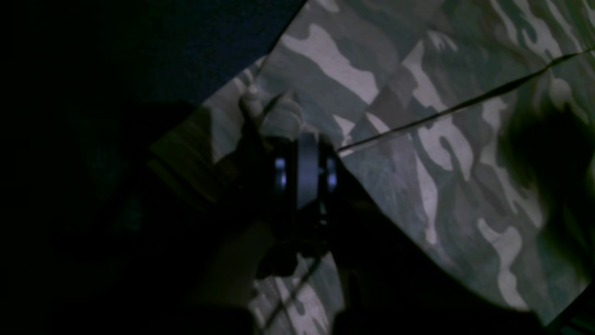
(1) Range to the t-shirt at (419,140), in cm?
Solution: It's 15.8 cm away.
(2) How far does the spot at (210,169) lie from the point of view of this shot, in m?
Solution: 0.142 m.
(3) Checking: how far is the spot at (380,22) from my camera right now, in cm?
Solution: The depth is 14.9 cm.
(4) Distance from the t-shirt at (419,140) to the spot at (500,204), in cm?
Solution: Best guess: 6.9 cm.
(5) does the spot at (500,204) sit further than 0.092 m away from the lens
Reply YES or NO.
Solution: YES
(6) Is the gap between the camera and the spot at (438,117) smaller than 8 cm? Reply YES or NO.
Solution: NO
